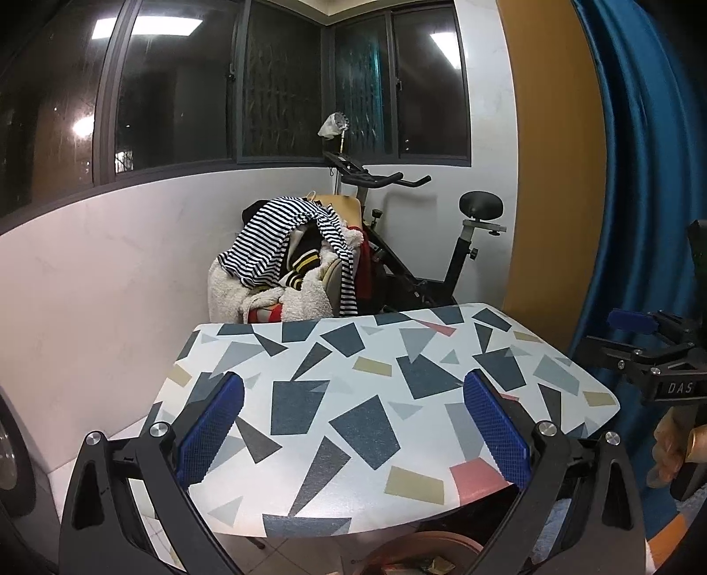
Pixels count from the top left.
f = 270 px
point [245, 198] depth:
1216 mm
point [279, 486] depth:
313 mm
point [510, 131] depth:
1015 mm
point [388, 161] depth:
1547 mm
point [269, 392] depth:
509 mm
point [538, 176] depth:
614 mm
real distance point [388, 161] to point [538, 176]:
1098 mm
